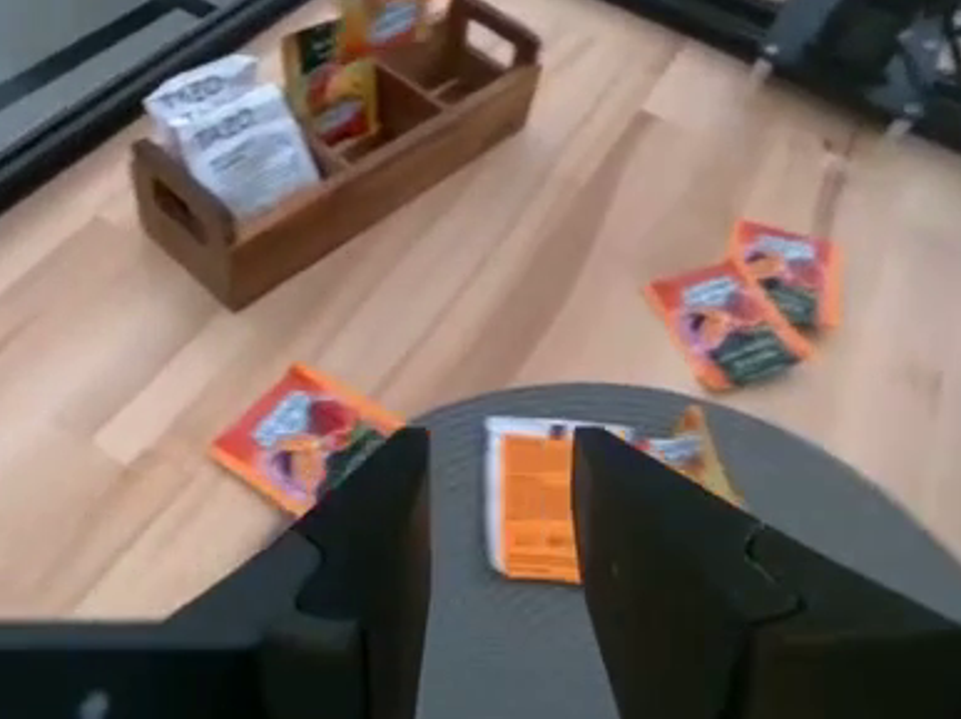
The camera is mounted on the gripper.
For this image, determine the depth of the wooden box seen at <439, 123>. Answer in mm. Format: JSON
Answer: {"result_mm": 450}
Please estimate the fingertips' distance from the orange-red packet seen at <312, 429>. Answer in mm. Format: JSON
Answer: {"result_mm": 269}
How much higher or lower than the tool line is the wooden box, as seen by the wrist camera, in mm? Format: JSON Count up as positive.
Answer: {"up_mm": 9}
